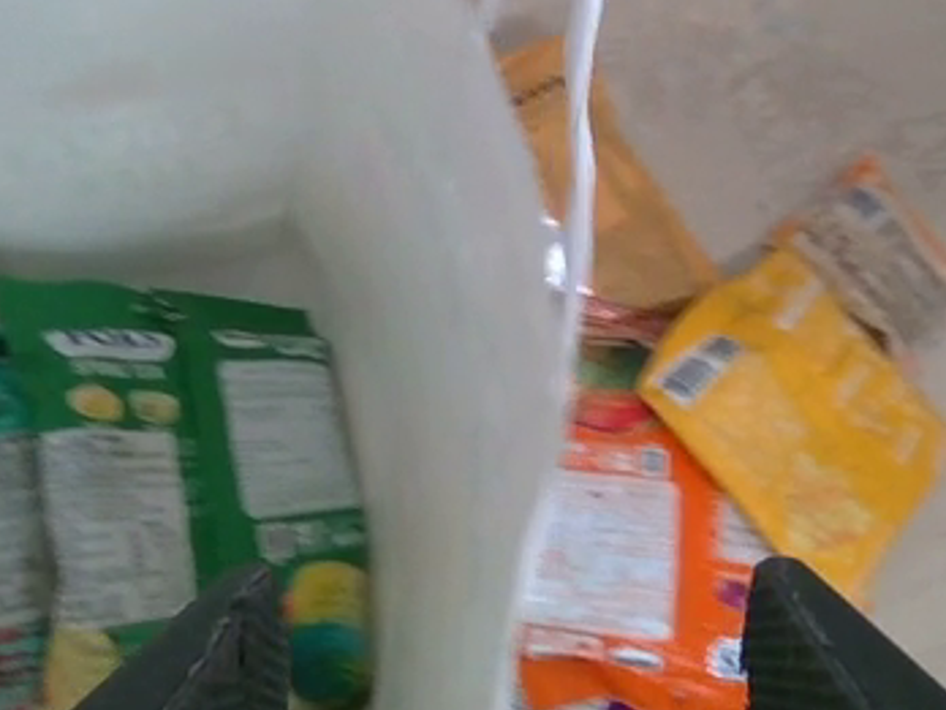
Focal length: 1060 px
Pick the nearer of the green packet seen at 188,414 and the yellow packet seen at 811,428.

The green packet.

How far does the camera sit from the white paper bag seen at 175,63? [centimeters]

Approx. 30.0 cm.

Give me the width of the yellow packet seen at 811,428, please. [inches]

Approx. 5.1 in.

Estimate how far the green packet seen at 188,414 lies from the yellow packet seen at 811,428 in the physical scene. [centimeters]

Approx. 26.0 cm.

